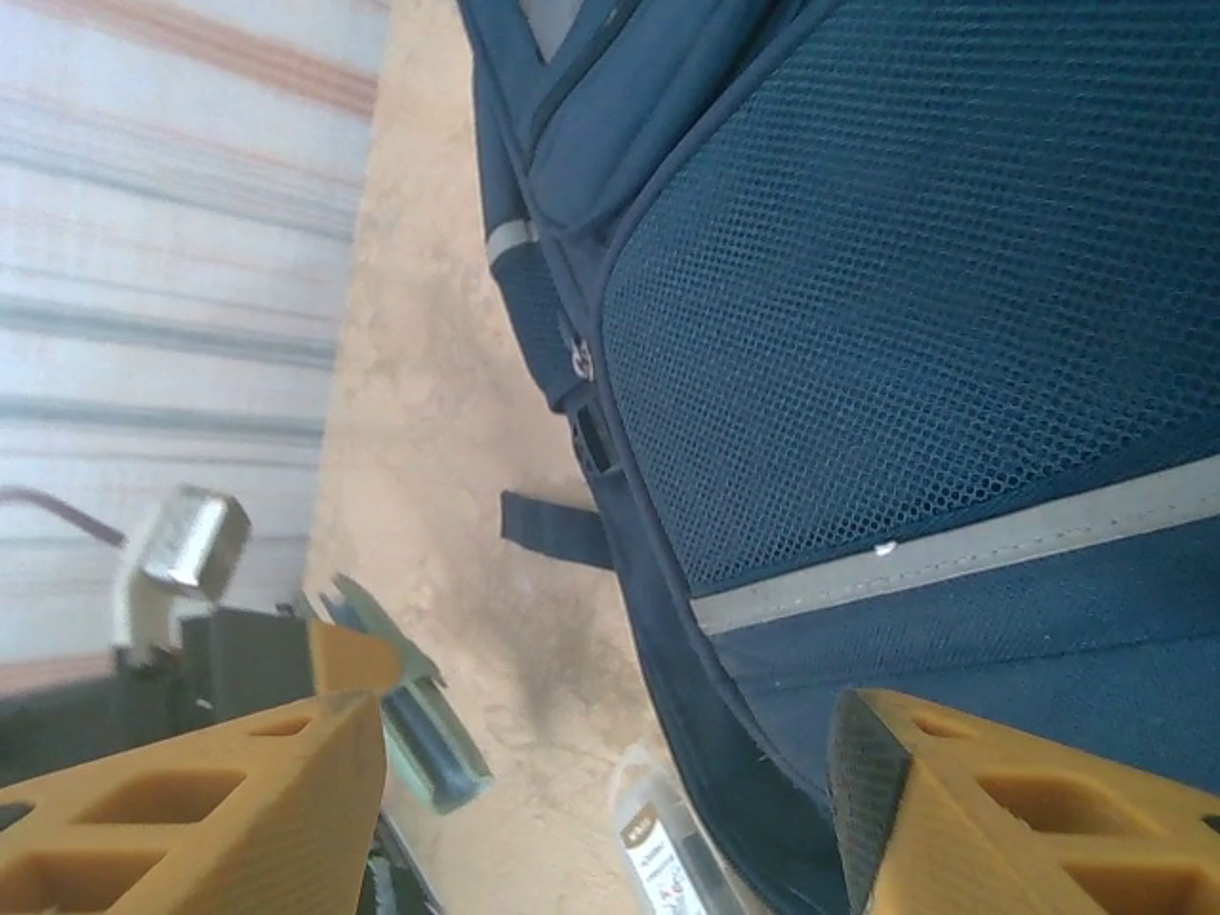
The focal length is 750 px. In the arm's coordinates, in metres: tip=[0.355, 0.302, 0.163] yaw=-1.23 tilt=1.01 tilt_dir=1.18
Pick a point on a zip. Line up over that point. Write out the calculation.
Zip: pixel (540, 119)
Going straight down, the gripper lands at: (910, 669)
Gap right in the picture ~ -0.103 m
Gap up in the picture ~ 0.153 m
Picture right, in the arm's axes = (cos(yaw), sin(yaw)) = (cos(-1.23), sin(-1.23)) = (0.334, -0.942)
Picture up, in the arm's axes = (-sin(yaw), cos(yaw)) = (0.942, 0.334)
Move = gap right * picture right + gap up * picture up = -0.103 * (0.334, -0.942) + 0.153 * (0.942, 0.334) = (0.110, 0.148) m
Target = tip + move = (0.355, 0.302) + (0.110, 0.148) = (0.465, 0.450) m
Length of the move = sqrt(0.110**2 + 0.148**2) = 0.184 m
Lined up before moving (within 0.02 m)? 0.184 >= 0.02, so no
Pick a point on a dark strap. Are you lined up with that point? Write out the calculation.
Dark strap: pixel (561, 532)
Going straight down, the gripper lands at: (910, 669)
Gap right in the picture ~ -0.194 m
Gap up in the picture ~ 0.031 m
Picture right, in the arm's axes = (cos(yaw), sin(yaw)) = (cos(-1.23), sin(-1.23)) = (0.334, -0.942)
Picture up, in the arm's axes = (-sin(yaw), cos(yaw)) = (0.942, 0.334)
Move = gap right * picture right + gap up * picture up = -0.194 * (0.334, -0.942) + 0.031 * (0.942, 0.334) = (-0.036, 0.193) m
Target = tip + move = (0.355, 0.302) + (-0.036, 0.193) = (0.319, 0.495) m
Length of the move = sqrt((-0.036)**2 + 0.193**2) = 0.196 m
Lined up (within 0.02 m)? 0.196 >= 0.02, so no
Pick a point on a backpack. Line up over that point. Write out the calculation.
Backpack: pixel (858, 271)
Going straight down, the gripper lands at: (910, 669)
Gap right in the picture ~ -0.001 m
Gap up in the picture ~ 0.075 m
Picture right, in the arm's axes = (cos(yaw), sin(yaw)) = (cos(-1.23), sin(-1.23)) = (0.334, -0.942)
Picture up, in the arm's axes = (-sin(yaw), cos(yaw)) = (0.942, 0.334)
Move = gap right * picture right + gap up * picture up = -0.001 * (0.334, -0.942) + 0.075 * (0.942, 0.334) = (0.070, 0.026) m
Target = tip + move = (0.355, 0.302) + (0.070, 0.026) = (0.425, 0.328) m
Length of the move = sqrt(0.070**2 + 0.026**2) = 0.075 m
Lined up before moving (within 0.02 m)? 0.075 >= 0.02, so no
